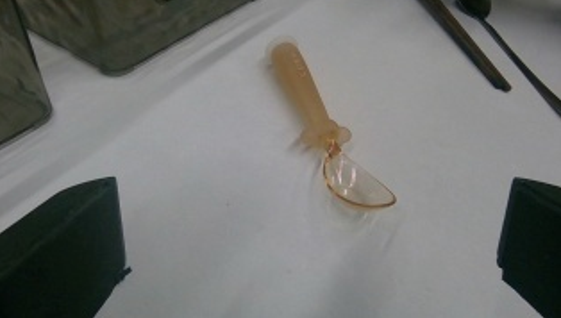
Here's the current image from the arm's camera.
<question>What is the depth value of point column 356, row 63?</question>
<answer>10.3 in.</answer>
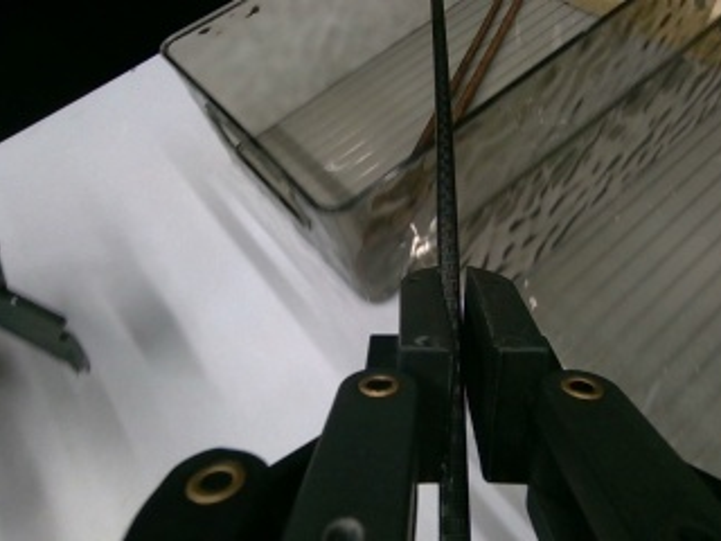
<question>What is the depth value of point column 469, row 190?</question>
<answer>8.4 in.</answer>
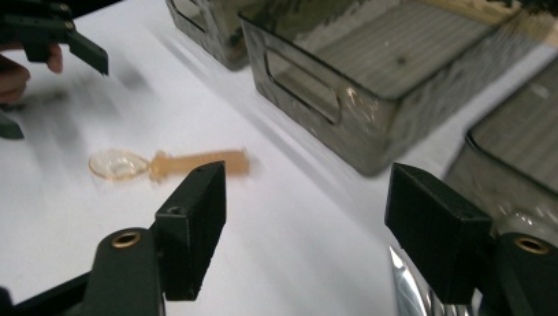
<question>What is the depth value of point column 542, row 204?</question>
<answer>4.7 in.</answer>
